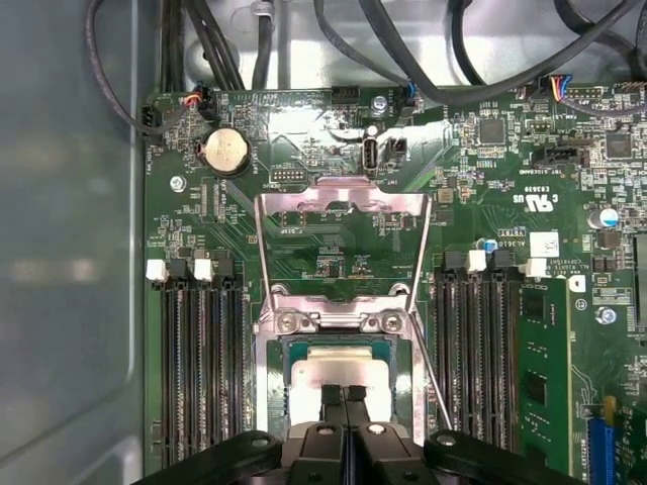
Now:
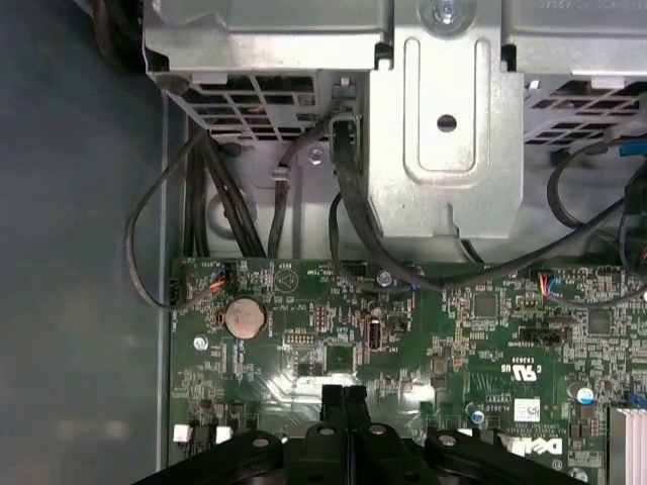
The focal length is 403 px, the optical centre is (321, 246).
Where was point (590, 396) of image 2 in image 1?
[615, 219]
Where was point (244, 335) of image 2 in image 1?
[225, 168]
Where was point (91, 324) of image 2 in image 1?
[38, 77]
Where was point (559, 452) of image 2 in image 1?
[582, 290]
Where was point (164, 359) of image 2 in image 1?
[137, 201]
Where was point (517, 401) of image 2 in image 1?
[532, 235]
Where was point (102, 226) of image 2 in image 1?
out of view
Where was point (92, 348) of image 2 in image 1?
[40, 104]
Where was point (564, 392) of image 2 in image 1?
[585, 223]
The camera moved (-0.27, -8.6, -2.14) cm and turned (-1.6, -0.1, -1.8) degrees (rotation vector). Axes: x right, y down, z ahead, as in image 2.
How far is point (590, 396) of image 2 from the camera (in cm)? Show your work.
In image 1: (615, 219)
Lens distortion: small
Without the rotation = (615, 219) rotated by (1.6, 0.1, 1.8) degrees = (618, 217)
Parallax in y = 217 - 396 = -179 px
Pixels from centre = 217 - 246 = -29 px
Depth = (focal length · move down - pixels from centre · move ahead) / parallax = (403 · (-8.6) - (-29) · (-2.14)) / (-179) = (-3465.8 - 62.06) / (-179) = -3527.86 / (-179) = 19.7 cm
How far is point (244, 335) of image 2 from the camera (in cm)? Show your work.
In image 1: (225, 168)
Lens distortion: small
Without the rotation = (225, 168) rotated by (1.6, 0.1, 1.8) degrees = (228, 153)
Parallax in y = 153 - 335 = -182 px
Pixels from centre = 153 - 246 = -93 px
Depth = (focal length · move down - pixels from centre · move ahead) / parallax = (403 · (-8.6) - (-93) · (-2.14)) / (-182) = (-3465.8 - 199.02) / (-182) = -3664.82 / (-182) = 20.1 cm
